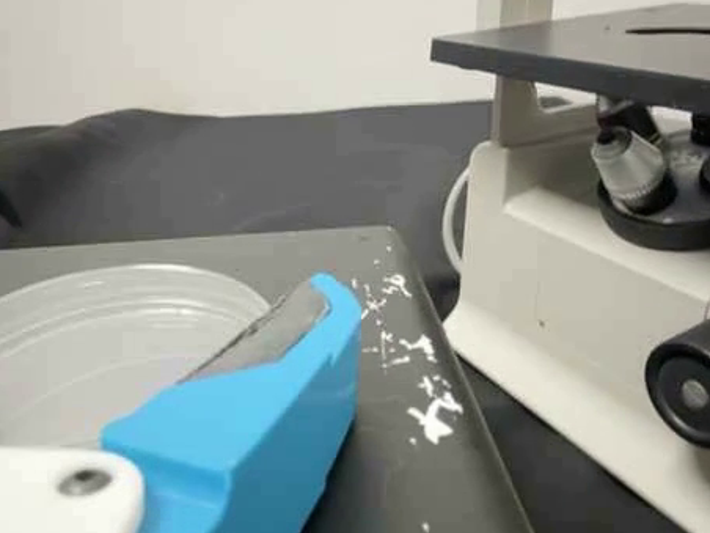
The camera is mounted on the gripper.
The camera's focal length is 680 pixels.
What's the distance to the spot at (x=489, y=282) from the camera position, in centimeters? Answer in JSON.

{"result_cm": 40.3}

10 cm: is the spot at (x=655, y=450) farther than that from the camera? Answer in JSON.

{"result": true}

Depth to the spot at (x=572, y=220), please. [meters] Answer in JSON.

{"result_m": 0.339}

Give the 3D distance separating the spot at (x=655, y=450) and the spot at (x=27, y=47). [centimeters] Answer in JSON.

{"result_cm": 104.8}

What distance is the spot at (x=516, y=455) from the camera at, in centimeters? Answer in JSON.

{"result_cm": 33.9}

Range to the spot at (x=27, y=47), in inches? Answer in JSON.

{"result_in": 40.7}

